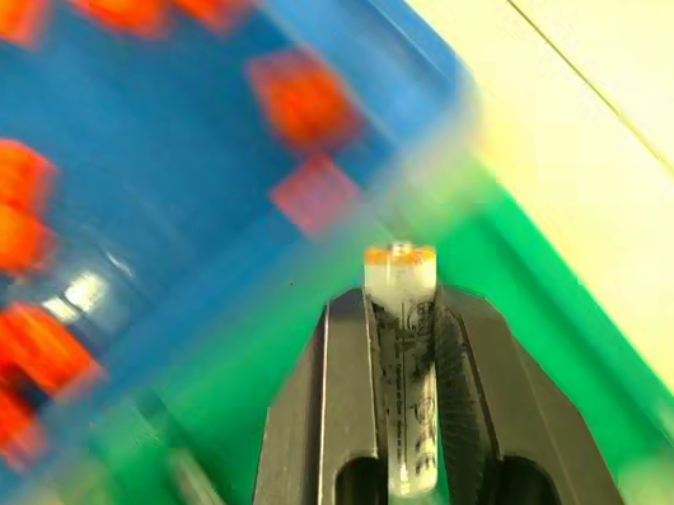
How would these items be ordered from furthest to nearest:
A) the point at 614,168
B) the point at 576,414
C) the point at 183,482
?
1. the point at 614,168
2. the point at 183,482
3. the point at 576,414

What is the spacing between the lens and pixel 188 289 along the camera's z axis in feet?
0.653

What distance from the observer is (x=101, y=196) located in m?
0.209

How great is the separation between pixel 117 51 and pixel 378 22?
120 mm

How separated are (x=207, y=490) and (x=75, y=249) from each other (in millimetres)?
109

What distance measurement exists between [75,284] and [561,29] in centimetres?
24.6

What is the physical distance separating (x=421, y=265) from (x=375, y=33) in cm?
13.3

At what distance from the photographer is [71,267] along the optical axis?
0.199 metres

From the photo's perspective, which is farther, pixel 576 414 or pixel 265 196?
pixel 265 196

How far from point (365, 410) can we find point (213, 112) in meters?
0.185

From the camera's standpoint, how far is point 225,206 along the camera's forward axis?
0.208m

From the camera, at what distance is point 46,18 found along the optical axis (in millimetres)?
225

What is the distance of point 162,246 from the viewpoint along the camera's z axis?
0.204 meters

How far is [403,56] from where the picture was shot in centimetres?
19.3

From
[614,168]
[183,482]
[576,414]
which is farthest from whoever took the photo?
[614,168]

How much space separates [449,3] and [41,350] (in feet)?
0.749

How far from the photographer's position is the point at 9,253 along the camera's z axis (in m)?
0.190

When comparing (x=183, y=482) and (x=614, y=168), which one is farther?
(x=614, y=168)

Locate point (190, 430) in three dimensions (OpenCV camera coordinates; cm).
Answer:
(-5.3, 6.4, 17.8)

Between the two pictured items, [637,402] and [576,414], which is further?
[637,402]

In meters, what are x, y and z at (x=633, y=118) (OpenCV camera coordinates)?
(0.136, -0.061, 0.232)

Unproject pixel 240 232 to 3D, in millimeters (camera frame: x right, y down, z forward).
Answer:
(-39, -8, 205)

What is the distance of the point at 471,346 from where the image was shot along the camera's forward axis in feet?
0.235
